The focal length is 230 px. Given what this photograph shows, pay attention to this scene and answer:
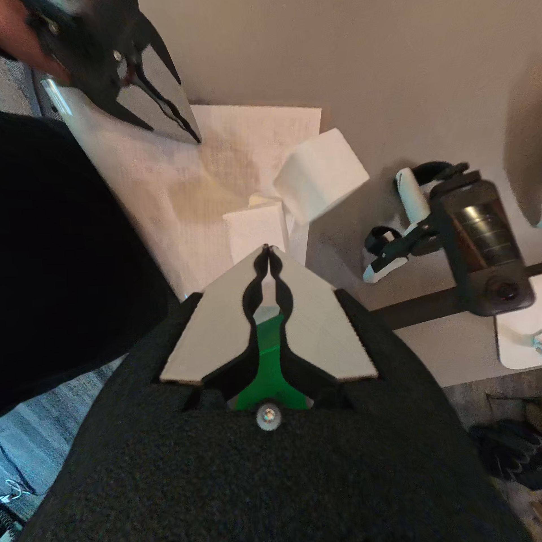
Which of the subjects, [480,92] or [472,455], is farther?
[480,92]

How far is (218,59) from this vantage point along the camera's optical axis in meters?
0.28

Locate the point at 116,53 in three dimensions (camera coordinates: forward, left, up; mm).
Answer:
(202, 137, 193)

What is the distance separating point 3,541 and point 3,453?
41.95 inches

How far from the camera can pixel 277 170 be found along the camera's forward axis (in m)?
0.31

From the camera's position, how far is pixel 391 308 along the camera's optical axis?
14.50 inches

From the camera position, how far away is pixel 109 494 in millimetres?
41

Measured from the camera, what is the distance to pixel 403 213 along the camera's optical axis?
1.043 feet

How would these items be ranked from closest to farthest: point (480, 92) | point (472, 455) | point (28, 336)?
point (472, 455)
point (28, 336)
point (480, 92)

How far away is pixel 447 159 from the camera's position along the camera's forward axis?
0.955ft

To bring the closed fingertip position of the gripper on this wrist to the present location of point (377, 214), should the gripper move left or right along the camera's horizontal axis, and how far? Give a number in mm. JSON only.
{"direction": "right", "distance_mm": 151}

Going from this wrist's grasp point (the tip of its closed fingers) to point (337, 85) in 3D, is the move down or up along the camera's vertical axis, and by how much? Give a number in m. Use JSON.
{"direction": "up", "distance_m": 0.211}

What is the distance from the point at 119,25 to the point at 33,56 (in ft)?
0.37

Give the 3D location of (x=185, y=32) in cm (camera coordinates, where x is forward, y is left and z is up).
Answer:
(27.0, 10.1, 28.3)

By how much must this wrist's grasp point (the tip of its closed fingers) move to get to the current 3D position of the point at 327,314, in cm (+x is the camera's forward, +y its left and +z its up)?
(-6.8, -2.2, -3.0)

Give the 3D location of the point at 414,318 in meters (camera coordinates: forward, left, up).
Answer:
(0.371, -0.234, -0.078)

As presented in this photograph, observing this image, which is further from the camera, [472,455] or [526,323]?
[526,323]

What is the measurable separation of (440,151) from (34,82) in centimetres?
157.9

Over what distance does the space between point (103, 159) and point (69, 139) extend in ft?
0.15

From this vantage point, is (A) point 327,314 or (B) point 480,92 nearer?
(A) point 327,314

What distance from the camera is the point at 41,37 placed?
173 mm

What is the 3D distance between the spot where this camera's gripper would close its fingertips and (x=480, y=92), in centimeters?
33.1

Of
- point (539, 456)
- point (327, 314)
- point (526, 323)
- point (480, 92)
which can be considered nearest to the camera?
point (327, 314)

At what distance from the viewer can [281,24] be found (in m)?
0.26

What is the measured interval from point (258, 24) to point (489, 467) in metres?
2.26

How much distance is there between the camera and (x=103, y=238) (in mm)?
293

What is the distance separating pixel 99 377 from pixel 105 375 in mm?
64
